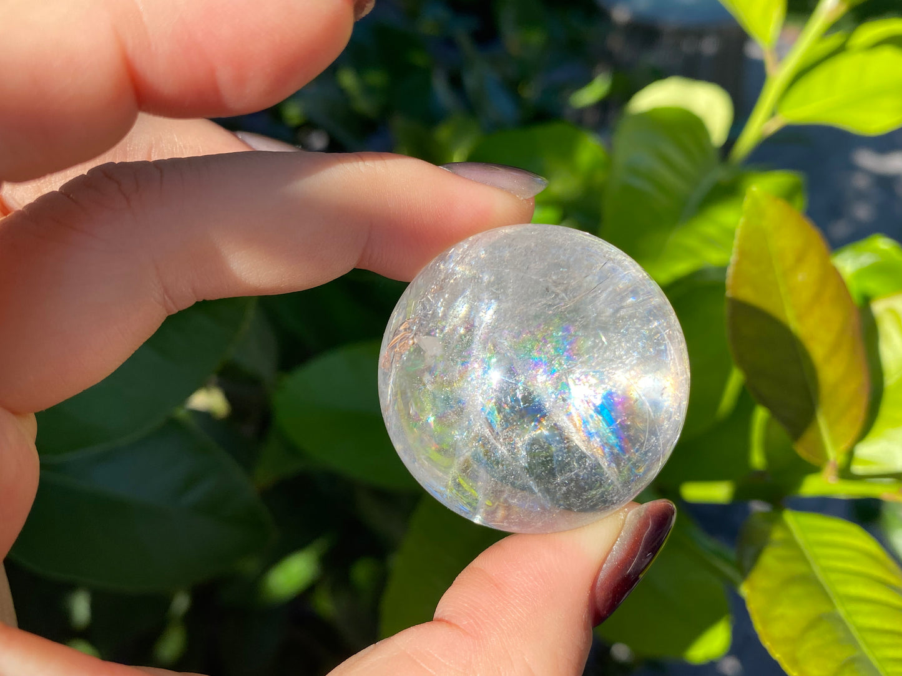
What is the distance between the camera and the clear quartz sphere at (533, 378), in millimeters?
126 millimeters.

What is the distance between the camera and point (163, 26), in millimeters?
132 millimeters.

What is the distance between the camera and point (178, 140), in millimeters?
173 millimeters.

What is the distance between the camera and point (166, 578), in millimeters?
180 millimeters.

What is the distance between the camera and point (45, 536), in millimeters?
175 millimeters.

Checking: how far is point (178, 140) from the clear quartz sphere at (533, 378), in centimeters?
8.7 centimeters.

